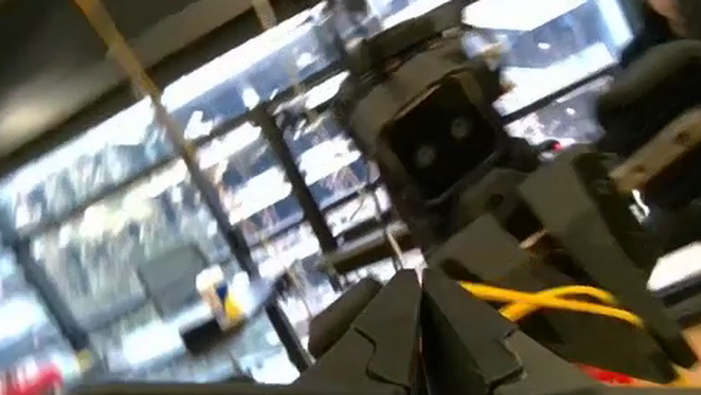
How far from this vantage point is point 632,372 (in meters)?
0.112

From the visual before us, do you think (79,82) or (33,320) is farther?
(33,320)

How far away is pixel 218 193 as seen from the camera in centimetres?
335.5

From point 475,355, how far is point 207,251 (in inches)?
139.57

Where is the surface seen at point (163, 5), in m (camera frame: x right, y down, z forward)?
(-1.193, -1.228, 3.053)

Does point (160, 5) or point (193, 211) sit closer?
point (160, 5)

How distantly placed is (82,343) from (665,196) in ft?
13.807

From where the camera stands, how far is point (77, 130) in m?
3.328

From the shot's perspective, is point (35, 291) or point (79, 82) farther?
point (35, 291)

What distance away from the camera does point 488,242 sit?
16.0 centimetres

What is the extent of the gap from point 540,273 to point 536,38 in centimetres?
343.4

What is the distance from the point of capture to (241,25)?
309.7 centimetres

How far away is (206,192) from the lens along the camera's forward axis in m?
3.363

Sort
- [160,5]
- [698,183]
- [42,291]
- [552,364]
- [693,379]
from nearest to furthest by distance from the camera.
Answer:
[552,364] < [698,183] < [693,379] < [160,5] < [42,291]

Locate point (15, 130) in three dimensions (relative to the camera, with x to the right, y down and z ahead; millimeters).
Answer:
(-2284, -455, 3273)

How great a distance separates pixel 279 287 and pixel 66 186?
221.7 cm

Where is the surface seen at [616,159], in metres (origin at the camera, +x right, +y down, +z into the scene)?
(0.105, -0.015, 0.178)

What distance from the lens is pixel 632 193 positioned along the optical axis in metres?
0.175

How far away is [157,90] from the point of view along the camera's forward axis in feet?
10.517

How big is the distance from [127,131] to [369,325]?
11.995 feet

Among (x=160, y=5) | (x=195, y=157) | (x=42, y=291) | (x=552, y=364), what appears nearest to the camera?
(x=552, y=364)

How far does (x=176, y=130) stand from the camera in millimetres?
3297
